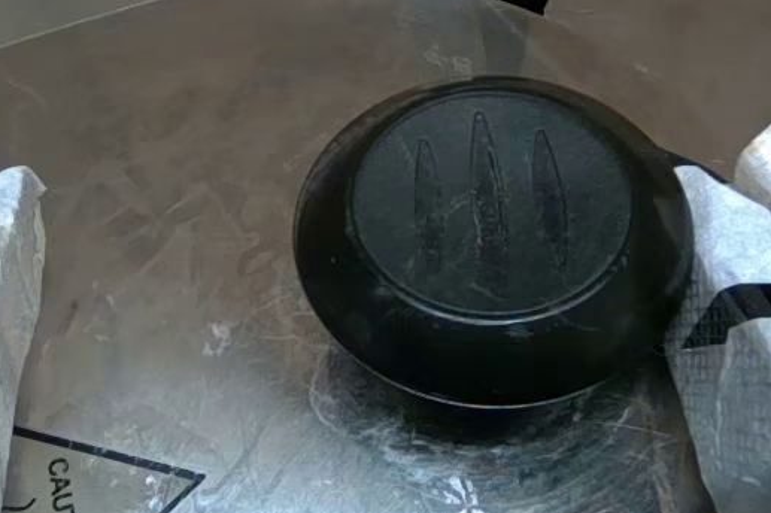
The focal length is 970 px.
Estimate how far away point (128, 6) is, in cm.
16.6
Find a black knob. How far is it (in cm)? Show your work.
Pixel: (489, 216)
Edge pixels: (296, 242), (691, 242)
Apparent size = 691 − 296 = 395 px
True size ≈ 4.3 cm
Distance = focal length × true size / apparent size = 970 × 4.3 / 395 = 10.6 cm
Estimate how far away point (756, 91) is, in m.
0.14
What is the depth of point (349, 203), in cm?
10.7
